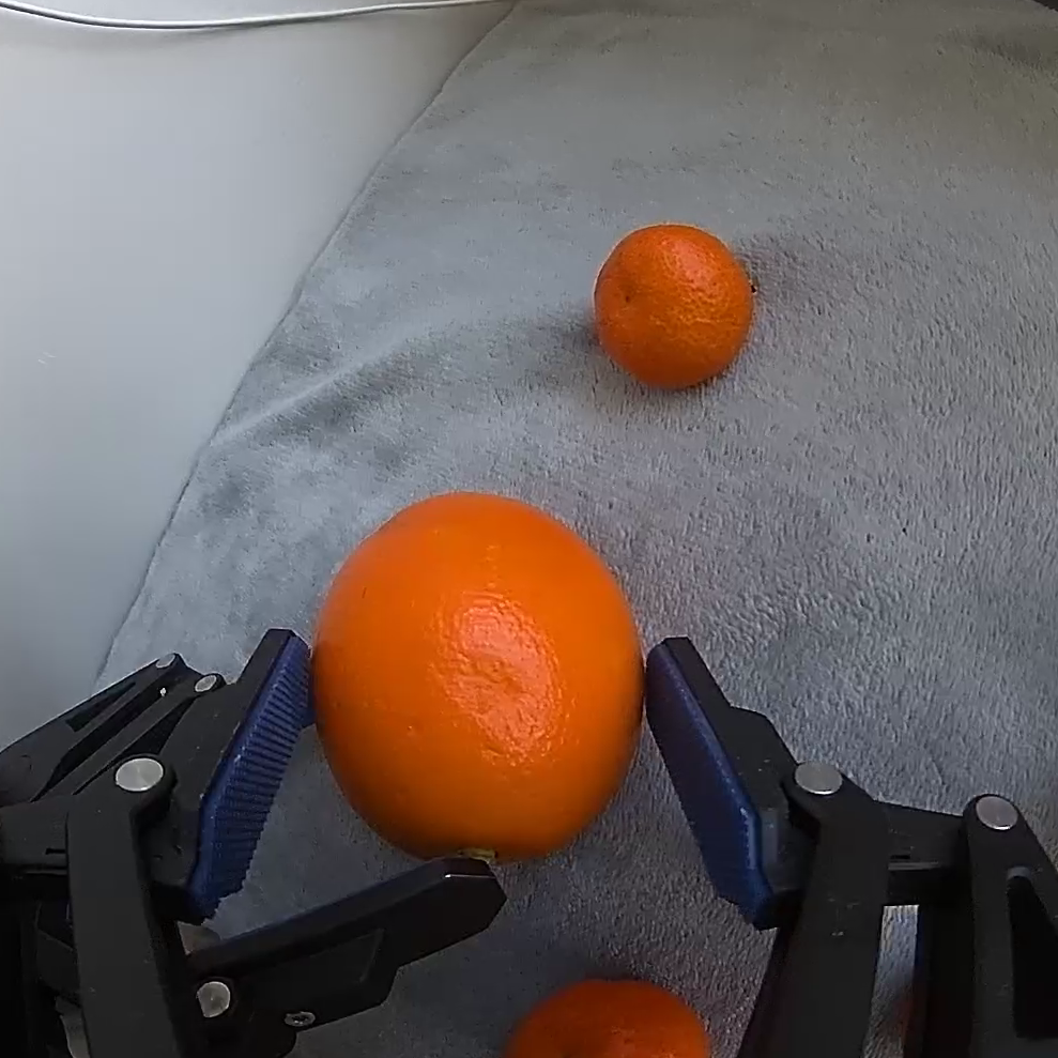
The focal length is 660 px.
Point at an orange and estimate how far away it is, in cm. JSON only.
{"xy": [475, 654], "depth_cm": 9.8}
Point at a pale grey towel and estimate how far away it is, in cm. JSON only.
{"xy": [1022, 393], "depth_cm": 9.8}
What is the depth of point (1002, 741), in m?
0.083
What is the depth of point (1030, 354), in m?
0.098
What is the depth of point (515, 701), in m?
0.096
